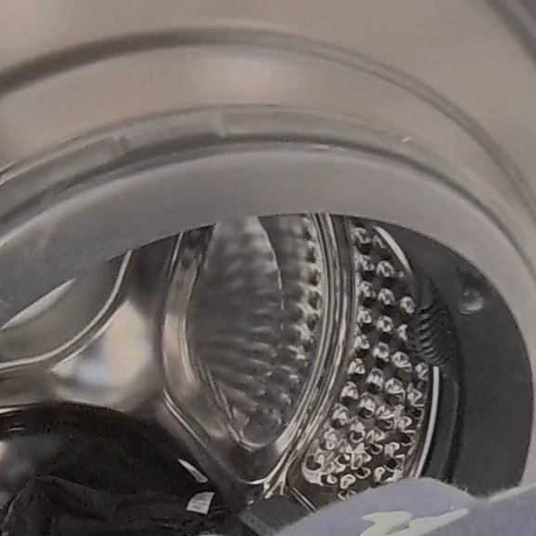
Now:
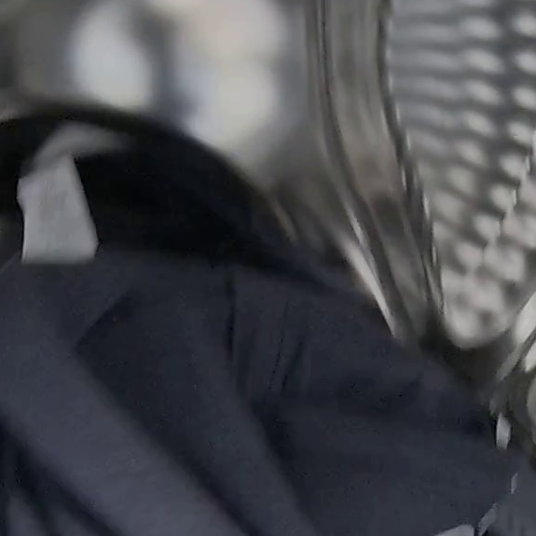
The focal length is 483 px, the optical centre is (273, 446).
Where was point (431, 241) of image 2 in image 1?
[229, 413]
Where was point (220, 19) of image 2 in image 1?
[117, 349]
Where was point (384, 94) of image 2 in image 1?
[190, 362]
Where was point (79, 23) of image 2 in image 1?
[58, 359]
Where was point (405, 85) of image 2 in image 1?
[200, 354]
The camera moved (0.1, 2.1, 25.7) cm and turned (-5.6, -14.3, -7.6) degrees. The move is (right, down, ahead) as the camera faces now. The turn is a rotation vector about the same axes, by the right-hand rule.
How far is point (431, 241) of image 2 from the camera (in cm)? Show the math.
Match in image 1: (229, 413)
Lens distortion: too large to triangulate
Estimated depth: about 22.1 cm
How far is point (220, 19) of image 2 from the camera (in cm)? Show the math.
Match in image 1: (117, 349)
Lens distortion: too large to triangulate
Estimated depth: about 13.2 cm
